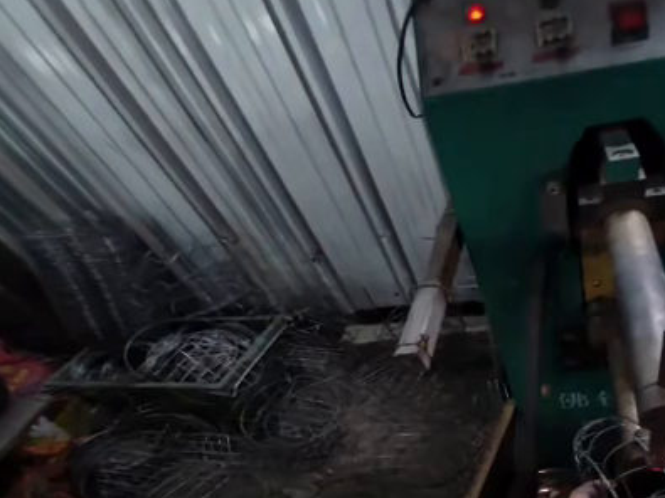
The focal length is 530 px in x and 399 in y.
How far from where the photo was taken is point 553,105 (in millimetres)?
544

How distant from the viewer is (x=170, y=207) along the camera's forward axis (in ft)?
5.214

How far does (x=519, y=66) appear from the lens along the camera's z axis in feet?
1.773

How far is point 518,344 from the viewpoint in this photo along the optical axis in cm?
68.1

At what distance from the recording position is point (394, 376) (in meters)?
1.347

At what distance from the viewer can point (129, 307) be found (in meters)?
1.552

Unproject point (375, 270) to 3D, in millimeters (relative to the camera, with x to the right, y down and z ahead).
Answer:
(120, 74, 1529)

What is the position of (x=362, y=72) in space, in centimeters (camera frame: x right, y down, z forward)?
(7.9, -42.5, 122.9)

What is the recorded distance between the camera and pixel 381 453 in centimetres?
121.9

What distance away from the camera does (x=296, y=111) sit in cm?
132.2

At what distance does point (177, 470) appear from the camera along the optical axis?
126.1 cm
